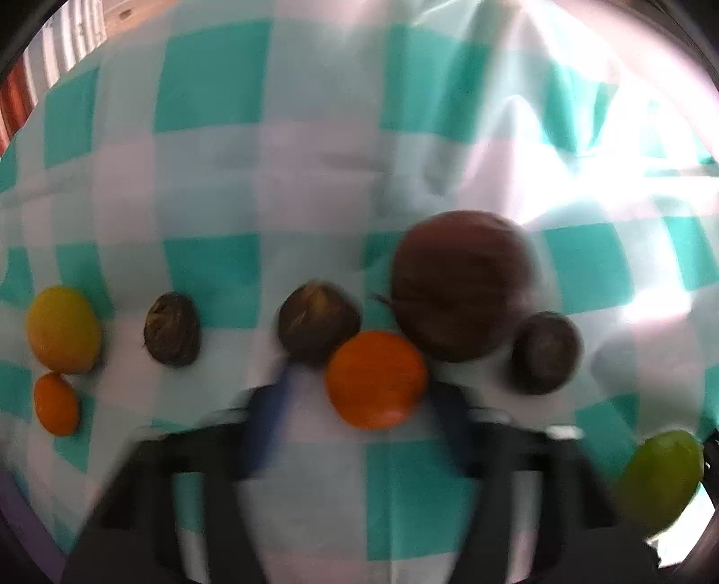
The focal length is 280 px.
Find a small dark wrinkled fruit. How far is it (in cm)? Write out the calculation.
Location: (318, 317)
Edge pixels: (285, 349), (344, 294)
Span in the image = sqrt((344 - 285)^2 + (349 - 294)^2) = 81 px
True span: about 3.4 cm
Distance from the camera = focal length * true span / span in the image = 280 * 3.4 / 81 = 11.8 cm
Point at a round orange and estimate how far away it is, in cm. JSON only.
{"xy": [375, 376], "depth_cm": 9.1}
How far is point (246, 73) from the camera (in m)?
0.078
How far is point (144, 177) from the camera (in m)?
0.092
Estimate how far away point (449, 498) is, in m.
0.086
